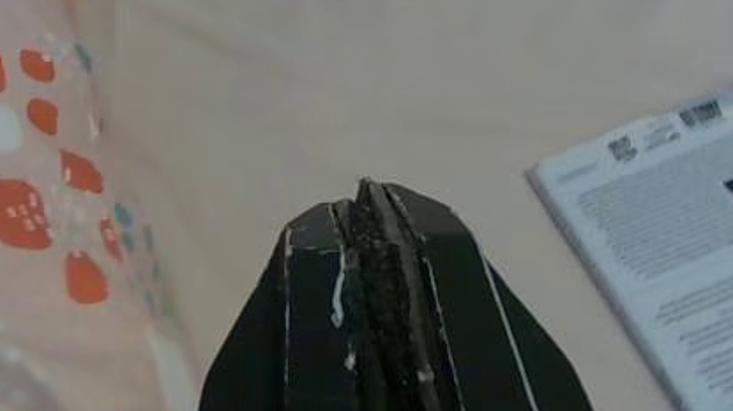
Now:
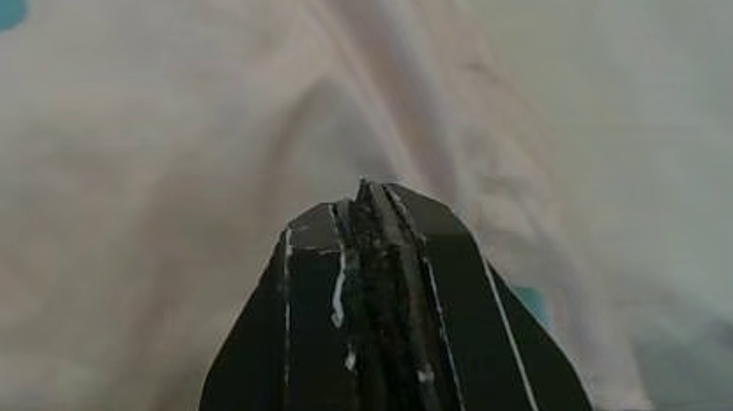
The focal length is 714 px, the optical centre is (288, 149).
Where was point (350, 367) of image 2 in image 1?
on the gripper
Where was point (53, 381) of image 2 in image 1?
out of view
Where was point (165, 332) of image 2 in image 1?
out of view
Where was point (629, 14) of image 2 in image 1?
hidden
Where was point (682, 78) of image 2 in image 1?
hidden
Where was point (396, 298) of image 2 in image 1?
on the gripper
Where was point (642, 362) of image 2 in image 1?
out of view
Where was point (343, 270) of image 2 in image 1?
on the gripper
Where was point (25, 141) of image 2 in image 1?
out of view
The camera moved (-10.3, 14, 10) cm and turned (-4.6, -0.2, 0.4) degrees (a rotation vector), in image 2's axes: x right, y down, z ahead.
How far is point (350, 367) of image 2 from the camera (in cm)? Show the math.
Same point in image 1: it moves with the camera, so can't triangulate
Estimated depth ≈ 6.6 cm
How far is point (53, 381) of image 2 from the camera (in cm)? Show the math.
Same point in image 1: out of view, so can't triangulate
Estimated depth ≈ 18.3 cm
